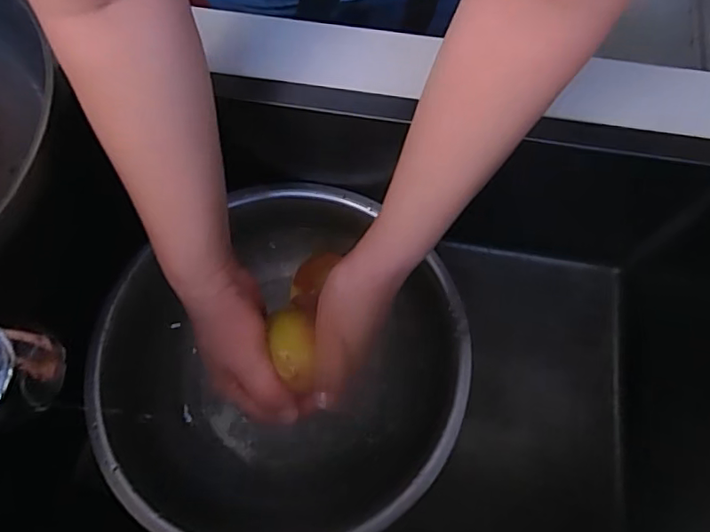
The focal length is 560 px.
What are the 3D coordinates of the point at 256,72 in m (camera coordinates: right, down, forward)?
(-0.085, -0.169, 0.468)

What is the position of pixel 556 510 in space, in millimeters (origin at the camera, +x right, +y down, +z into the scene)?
(178, 210, 525)

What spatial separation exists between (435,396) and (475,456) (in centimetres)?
10.8

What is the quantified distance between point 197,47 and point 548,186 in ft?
1.356

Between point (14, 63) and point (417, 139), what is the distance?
311 mm

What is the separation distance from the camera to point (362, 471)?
0.501 metres

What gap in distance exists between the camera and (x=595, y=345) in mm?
570

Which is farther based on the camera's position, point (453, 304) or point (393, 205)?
point (453, 304)

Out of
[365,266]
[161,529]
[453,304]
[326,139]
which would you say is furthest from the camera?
[326,139]

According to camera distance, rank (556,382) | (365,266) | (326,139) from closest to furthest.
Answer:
1. (365,266)
2. (556,382)
3. (326,139)

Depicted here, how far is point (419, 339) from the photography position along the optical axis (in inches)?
21.42

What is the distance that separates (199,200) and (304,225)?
25.2 cm

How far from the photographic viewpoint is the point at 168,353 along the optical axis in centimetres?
55.7

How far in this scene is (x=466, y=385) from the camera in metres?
0.480

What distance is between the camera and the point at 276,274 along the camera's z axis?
579 millimetres

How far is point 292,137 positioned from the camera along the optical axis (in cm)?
63.7

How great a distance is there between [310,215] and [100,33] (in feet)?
1.108

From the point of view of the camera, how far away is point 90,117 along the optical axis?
354 millimetres

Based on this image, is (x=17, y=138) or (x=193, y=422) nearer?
(x=17, y=138)

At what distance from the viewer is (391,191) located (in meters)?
0.386

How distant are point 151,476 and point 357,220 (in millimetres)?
315

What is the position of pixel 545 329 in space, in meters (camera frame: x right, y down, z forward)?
(0.197, 0.061, 0.591)
